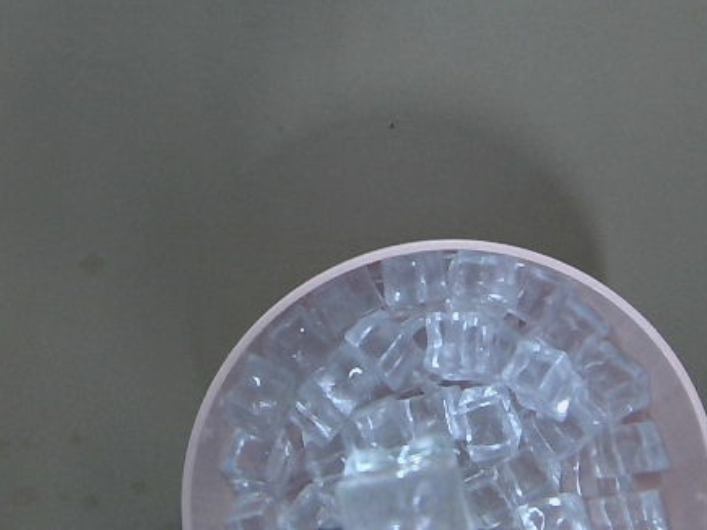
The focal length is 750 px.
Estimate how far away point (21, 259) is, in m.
0.369
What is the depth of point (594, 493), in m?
0.315
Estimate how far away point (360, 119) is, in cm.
36.4
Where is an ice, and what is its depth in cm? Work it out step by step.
Pixel: (400, 498)
Edge pixels: (341, 517), (464, 495)
Size in pixels = √((464 - 341)² + (517 - 495)²) = 125 px
Real size ≈ 2.5 cm
Depth = focal length × real size / size in pixels = 750 × 2.5 / 125 = 15.0 cm
